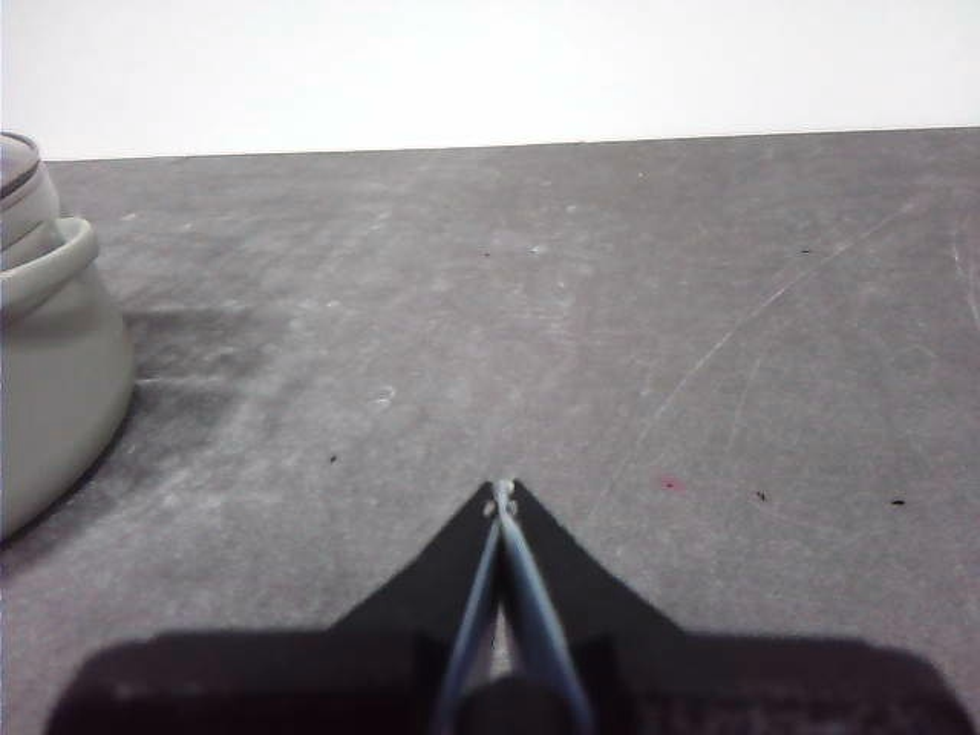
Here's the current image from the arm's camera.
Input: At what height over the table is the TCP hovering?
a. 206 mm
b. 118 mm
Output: b. 118 mm
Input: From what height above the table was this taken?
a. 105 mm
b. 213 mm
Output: b. 213 mm
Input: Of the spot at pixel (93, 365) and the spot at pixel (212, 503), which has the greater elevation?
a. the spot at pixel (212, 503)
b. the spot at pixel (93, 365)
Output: b. the spot at pixel (93, 365)
